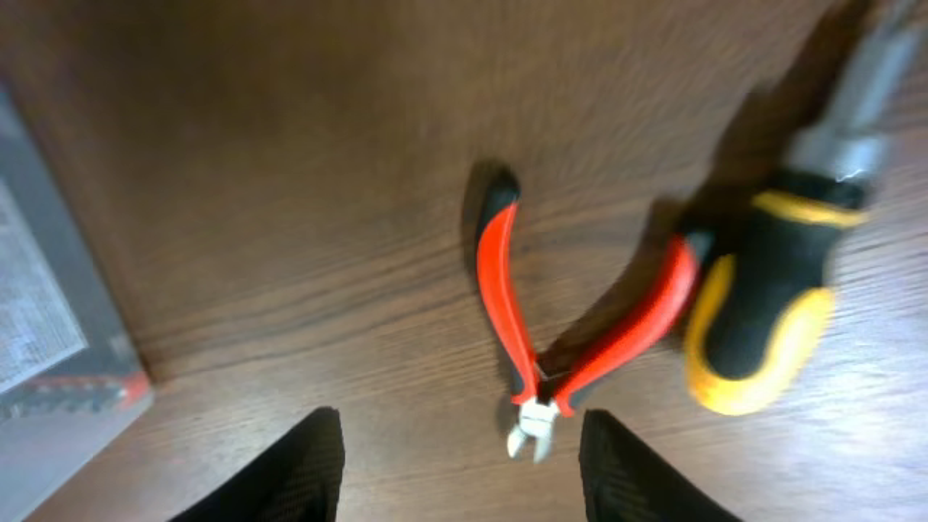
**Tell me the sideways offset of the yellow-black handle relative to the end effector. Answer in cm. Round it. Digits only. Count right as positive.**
8

